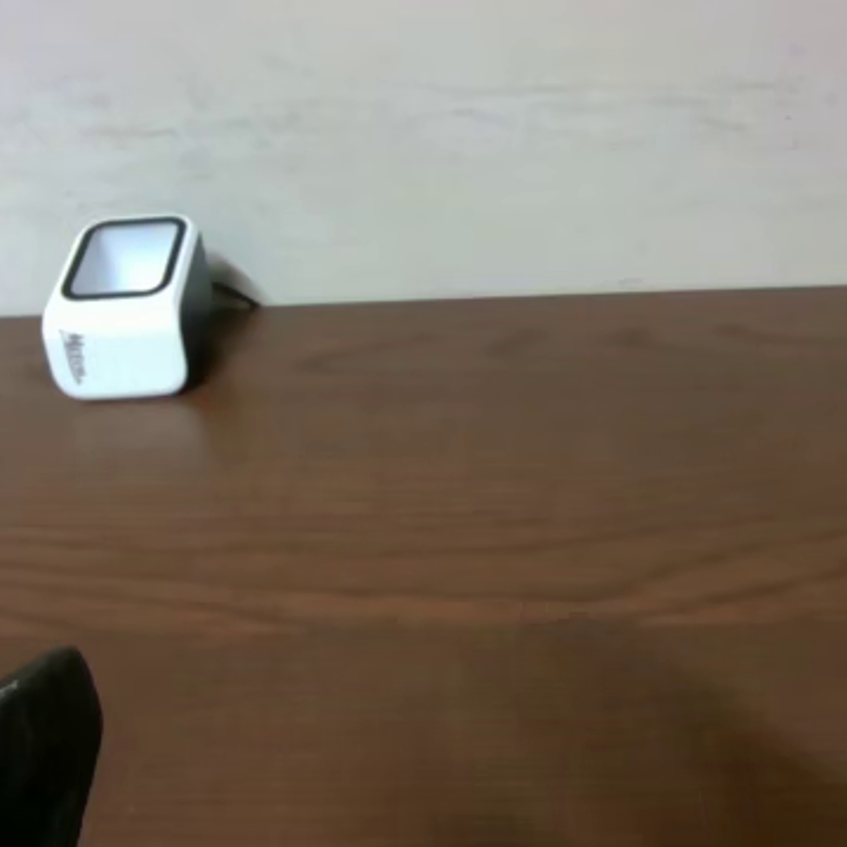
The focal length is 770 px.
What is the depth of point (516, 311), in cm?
58.1
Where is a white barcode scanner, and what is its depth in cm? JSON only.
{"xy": [130, 302], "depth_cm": 47.3}
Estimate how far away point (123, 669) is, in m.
0.31
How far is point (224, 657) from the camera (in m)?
0.31
